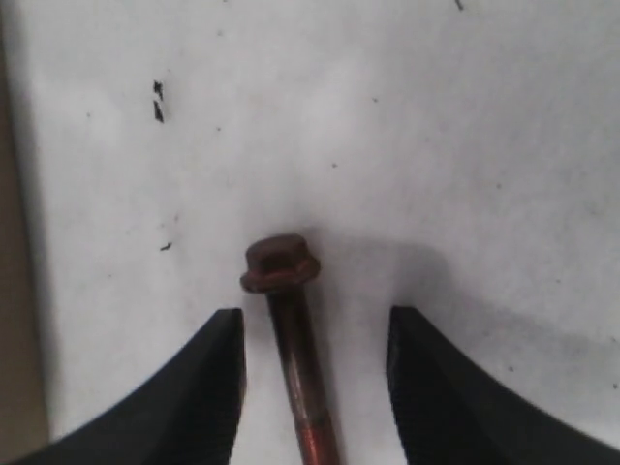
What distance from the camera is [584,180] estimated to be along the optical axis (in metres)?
0.120

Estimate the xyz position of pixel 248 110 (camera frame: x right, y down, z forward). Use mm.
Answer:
(-18, -29, 139)

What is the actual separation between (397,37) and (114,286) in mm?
117

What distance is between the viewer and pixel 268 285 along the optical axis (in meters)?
0.126

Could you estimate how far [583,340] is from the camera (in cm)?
12.6

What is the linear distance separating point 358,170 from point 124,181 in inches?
2.96

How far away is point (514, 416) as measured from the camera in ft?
0.232

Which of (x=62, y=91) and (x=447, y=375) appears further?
(x=62, y=91)

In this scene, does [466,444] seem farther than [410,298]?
No

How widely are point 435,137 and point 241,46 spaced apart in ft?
0.197

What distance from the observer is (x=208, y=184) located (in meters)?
0.146

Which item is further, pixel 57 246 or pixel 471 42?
pixel 57 246

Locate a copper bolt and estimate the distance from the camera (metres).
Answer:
(295, 358), 0.134 metres

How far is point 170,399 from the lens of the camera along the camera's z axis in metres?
0.077

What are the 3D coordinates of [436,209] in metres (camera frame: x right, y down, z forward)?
(0.034, -0.001, 0.130)

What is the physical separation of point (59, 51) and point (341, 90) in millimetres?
91

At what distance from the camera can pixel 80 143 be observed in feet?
0.507

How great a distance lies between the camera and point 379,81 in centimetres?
12.9
